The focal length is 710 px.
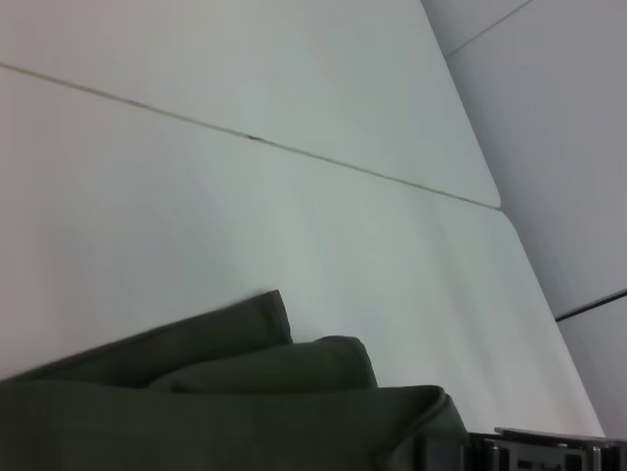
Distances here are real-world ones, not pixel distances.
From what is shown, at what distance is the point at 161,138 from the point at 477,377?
35.1 centimetres

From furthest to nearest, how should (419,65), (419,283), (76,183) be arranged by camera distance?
(419,65), (419,283), (76,183)

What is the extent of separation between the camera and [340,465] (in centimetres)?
39.0

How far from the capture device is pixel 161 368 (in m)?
0.348

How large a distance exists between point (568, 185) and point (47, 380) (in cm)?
71.6

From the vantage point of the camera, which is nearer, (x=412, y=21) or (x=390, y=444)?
(x=390, y=444)

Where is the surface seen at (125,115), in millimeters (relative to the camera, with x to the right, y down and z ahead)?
(-110, -70, 413)

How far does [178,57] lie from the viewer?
0.480 meters

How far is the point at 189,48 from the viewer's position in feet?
1.624

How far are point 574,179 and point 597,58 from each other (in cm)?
14.2

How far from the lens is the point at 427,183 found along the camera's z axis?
0.724 meters

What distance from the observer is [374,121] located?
688 mm

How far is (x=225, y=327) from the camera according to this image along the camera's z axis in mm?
395

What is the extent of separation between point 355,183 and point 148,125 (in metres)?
0.225

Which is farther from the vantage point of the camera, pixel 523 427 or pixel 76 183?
pixel 523 427

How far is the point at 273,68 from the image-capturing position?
57.9cm

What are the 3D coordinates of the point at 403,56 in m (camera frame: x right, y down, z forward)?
(0.104, -0.207, 0.827)

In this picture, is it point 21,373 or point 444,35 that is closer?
point 21,373

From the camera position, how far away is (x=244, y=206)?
1.527ft

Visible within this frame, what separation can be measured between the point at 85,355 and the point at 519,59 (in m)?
0.737

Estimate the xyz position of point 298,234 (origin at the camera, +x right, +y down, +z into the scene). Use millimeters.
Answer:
(-10, -1, 501)

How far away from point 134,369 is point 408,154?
448mm

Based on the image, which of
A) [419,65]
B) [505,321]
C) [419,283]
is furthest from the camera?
[419,65]
